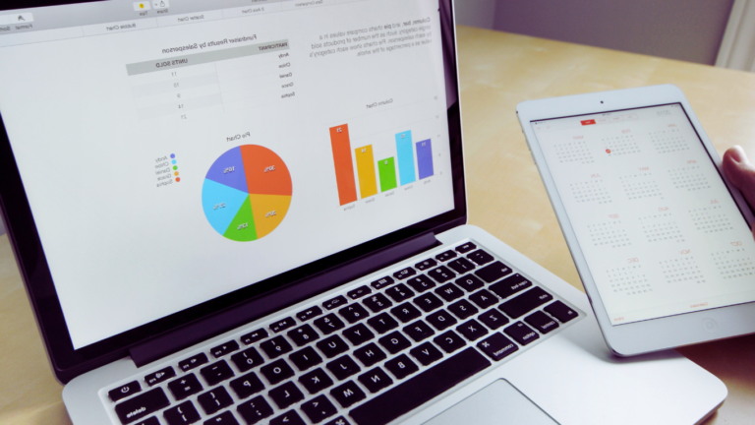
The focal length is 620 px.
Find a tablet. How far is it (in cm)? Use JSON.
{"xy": [647, 216], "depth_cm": 42.7}
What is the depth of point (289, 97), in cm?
40.5
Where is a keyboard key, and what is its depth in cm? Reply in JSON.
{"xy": [525, 302], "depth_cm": 42.5}
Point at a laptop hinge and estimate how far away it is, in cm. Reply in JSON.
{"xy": [276, 301], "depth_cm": 42.2}
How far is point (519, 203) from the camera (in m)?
0.574
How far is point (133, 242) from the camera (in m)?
0.369
